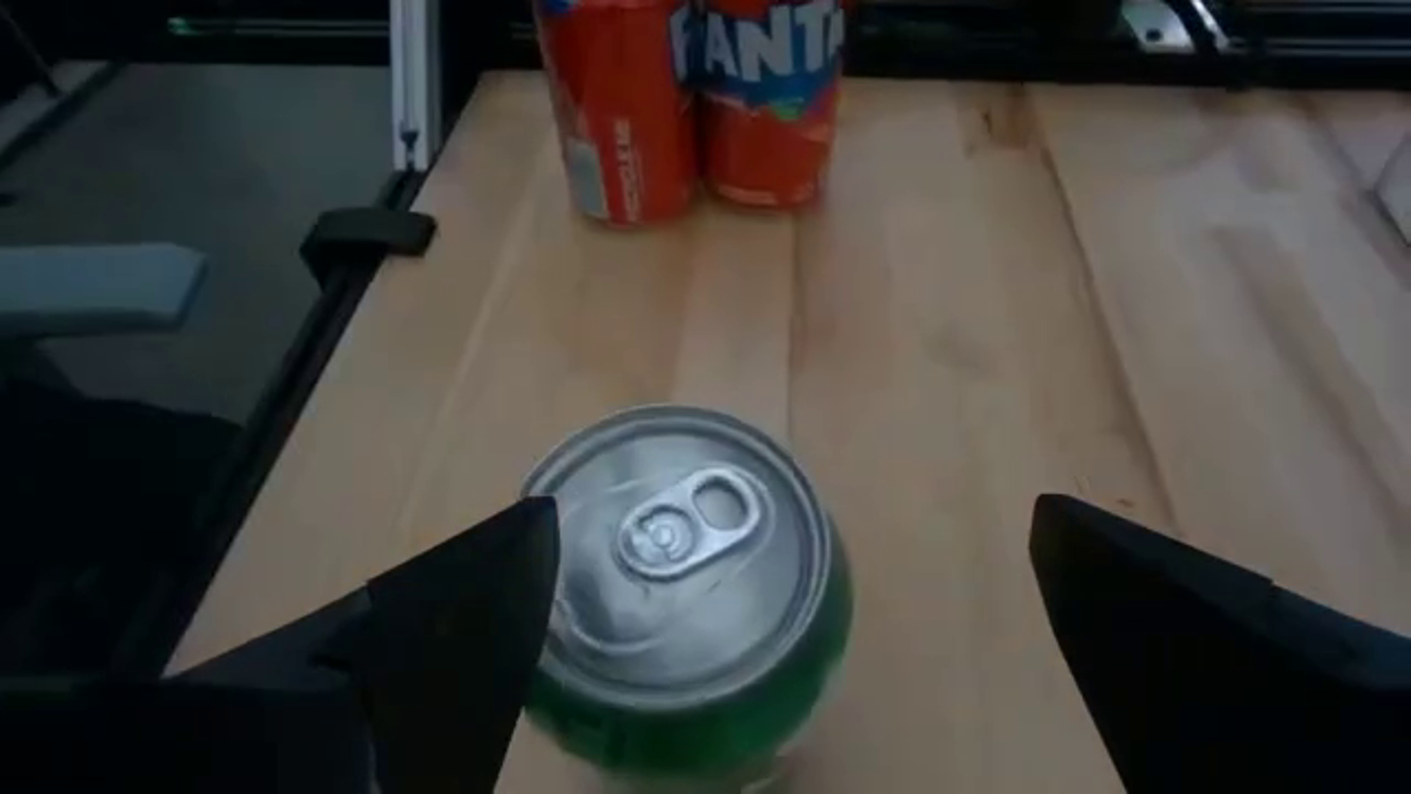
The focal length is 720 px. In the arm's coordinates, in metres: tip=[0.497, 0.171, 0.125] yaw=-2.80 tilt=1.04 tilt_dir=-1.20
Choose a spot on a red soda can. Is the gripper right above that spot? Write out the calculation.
Red soda can: at (772, 76)
Spot straight below the gripper: (780, 552)
Error right in the image ≈ 0.011 m
Error up in the image ≈ 0.240 m
Image right, in the arm's axes = (cos(yaw), sin(yaw)) = (cos(-2.80), sin(-2.80)) = (-0.942, -0.335)
Image up, in the arm's axes = (-sin(yaw), cos(yaw)) = (0.335, -0.942)
Move = error right × image right + error up × image up = 0.011 × (-0.942, -0.335) + 0.240 × (0.335, -0.942) = (0.070, -0.230) m
New position = tip + move = (0.497, 0.171) + (0.070, -0.230) = (0.567, -0.059) m
Distance to move = √(0.070² + (-0.230)²) = 0.240 m
Lined up (within 0.02 m)? 0.240 ≥ 0.02, so no
